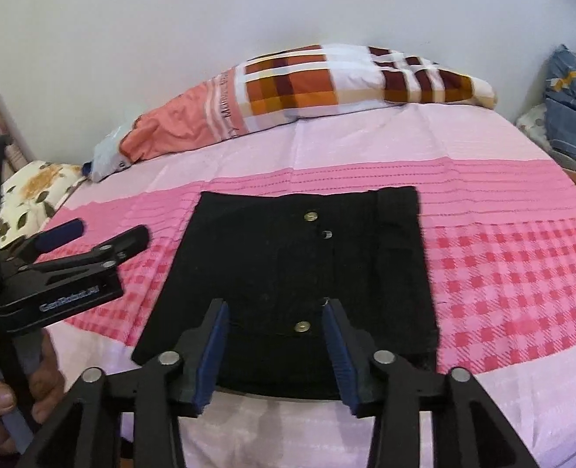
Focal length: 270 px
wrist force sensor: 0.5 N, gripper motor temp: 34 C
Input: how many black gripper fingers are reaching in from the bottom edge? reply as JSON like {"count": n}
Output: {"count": 2}
Input: How much deeper does the point at (385, 156) sit in the image than the point seen at (277, 256)?
Output: 4.4 inches
Input: I need to know which of the point at (378, 390) and the patterned pillow seen at (320, 81) is farther from the camera.
Output: the patterned pillow seen at (320, 81)
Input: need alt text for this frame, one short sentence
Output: A folded dark garment lies on a pink and white checked bedsheet in front of a gripper.
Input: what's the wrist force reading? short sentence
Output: The wrist force sensor reads 0.5 N.
Input: Can you tell how far the wall seen at (233, 7) is from the camera?
Output: 16.3 inches
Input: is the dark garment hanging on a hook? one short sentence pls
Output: No, it's lying on the bed.
